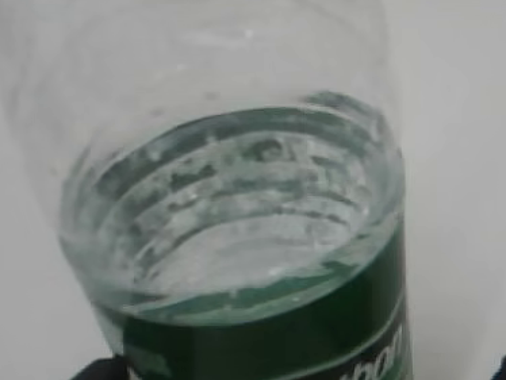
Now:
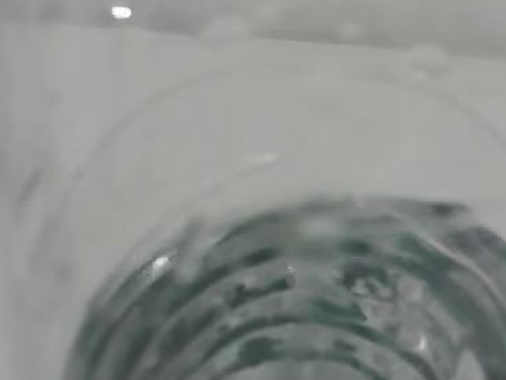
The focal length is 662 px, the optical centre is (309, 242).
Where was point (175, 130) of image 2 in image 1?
[120, 69]
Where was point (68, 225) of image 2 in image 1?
[31, 154]
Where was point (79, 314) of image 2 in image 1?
[54, 222]
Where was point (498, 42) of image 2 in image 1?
out of view
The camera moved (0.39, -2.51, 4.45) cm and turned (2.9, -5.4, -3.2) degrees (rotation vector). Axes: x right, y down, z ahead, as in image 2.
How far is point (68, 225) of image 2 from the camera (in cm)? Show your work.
In image 1: (31, 154)
Lens distortion: small
With the camera's turn undone = (31, 154) rotated by (-2.9, 5.4, 3.2) degrees = (107, 177)
Parallax in y = 177 - 225 = -48 px
Pixels from centre = 177 - 242 = -65 px
Depth = (focal length × move down - pixels from centre × move ahead) / parallax = (662 × (-2.51) - (-65) × 4.45) / (-48) = (-1661.62 - (-289.25)) / (-48) = -1372.37 / (-48) = 28.6 cm
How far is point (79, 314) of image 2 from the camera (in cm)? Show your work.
In image 1: (54, 222)
Lens distortion: small
With the camera's turn undone = (54, 222) rotated by (-2.9, 5.4, 3.2) degrees = (124, 244)
Parallax in y = 244 - 314 = -70 px
Pixels from centre = 244 - 242 = 2 px
Depth = (focal length × move down - pixels from centre × move ahead) / parallax = (662 × (-2.51) - 2 × 4.45) / (-70) = (-1661.62 - 8.9) / (-70) = -1670.52 / (-70) = 23.9 cm
